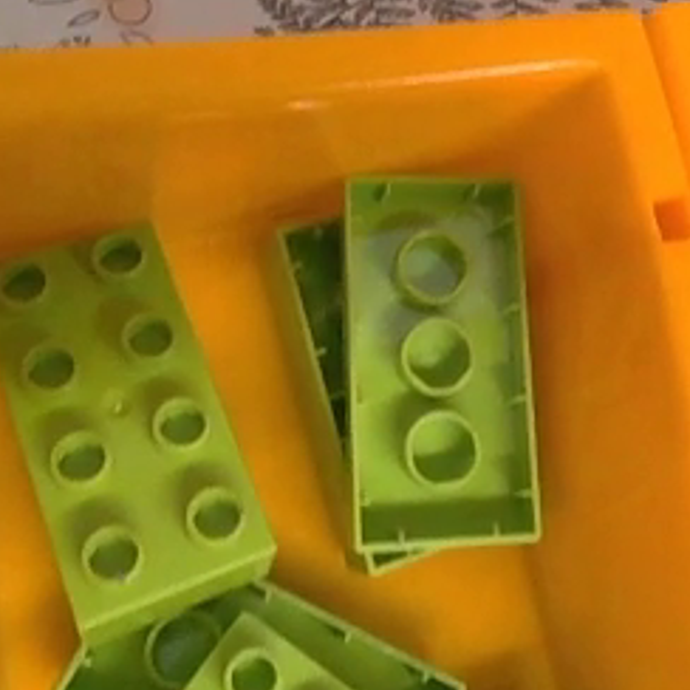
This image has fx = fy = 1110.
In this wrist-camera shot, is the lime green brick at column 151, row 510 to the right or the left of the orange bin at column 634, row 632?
Left.
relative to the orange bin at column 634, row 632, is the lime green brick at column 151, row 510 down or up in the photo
Up.
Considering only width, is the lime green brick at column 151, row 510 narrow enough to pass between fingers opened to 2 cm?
No.
